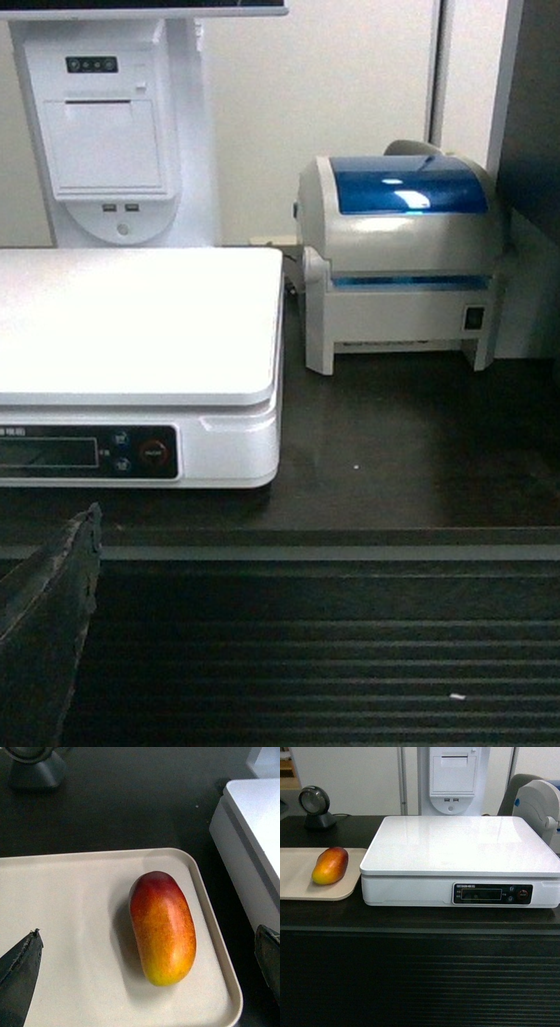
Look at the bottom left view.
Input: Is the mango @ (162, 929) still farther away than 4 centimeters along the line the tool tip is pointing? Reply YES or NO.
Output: YES
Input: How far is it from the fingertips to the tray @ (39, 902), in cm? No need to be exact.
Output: 25
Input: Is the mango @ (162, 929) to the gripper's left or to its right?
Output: right
